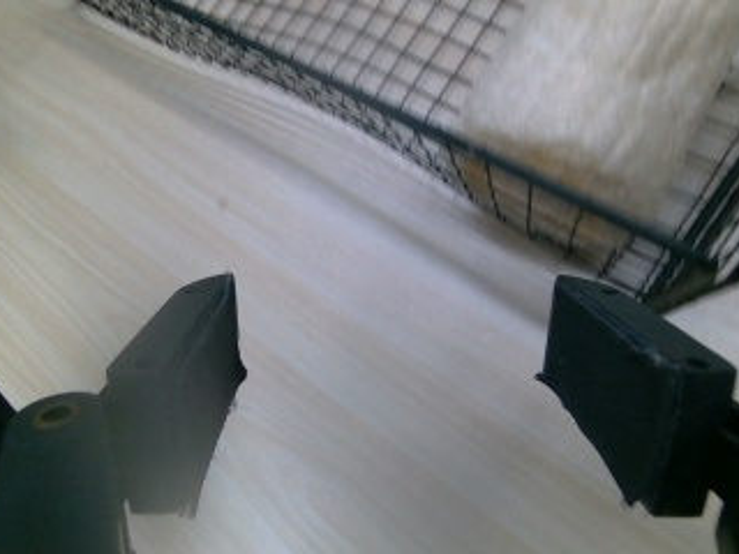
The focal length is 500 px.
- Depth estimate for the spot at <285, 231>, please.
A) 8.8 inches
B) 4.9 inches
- A)
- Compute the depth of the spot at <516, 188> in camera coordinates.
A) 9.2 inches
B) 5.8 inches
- B)
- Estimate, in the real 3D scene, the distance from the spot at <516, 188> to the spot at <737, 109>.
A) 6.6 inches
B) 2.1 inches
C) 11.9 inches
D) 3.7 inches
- D)
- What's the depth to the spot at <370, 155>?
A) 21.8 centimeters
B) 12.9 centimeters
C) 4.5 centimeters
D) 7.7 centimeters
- A)
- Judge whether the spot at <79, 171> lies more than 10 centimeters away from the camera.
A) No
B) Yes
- B)
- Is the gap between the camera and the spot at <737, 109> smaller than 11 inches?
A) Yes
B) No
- A)
